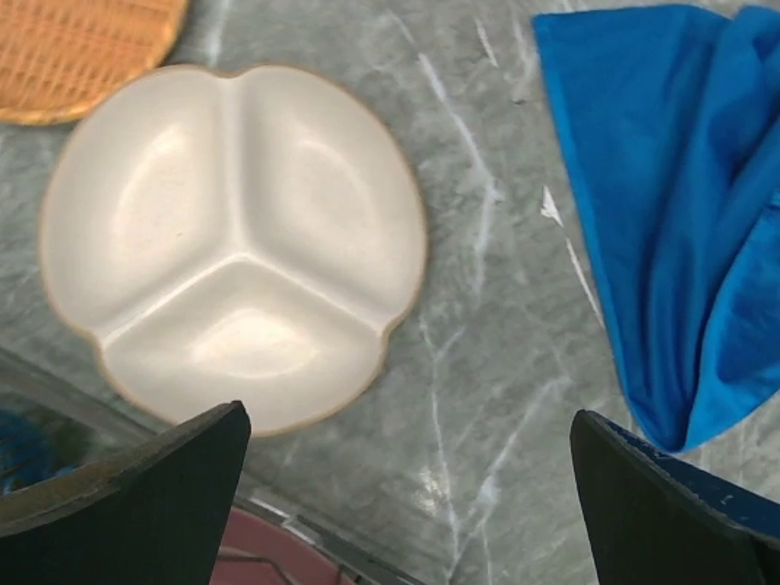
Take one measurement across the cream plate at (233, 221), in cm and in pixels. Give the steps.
Real size ≈ 21.3 cm
Opposite edges: (39, 250), (426, 250)
Size in pixels = 426 - 39 = 387 px
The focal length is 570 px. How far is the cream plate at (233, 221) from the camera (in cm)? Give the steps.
Depth = focal length × real size / size in pixels = 570 × 21.3 / 387 = 31.4 cm
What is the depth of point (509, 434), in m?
0.377
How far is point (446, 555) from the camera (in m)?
0.379
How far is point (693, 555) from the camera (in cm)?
8.0
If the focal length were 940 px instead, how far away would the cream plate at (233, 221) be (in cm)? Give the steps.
Depth = focal length × real size / size in pixels = 940 × 21.3 / 387 = 51.7 cm
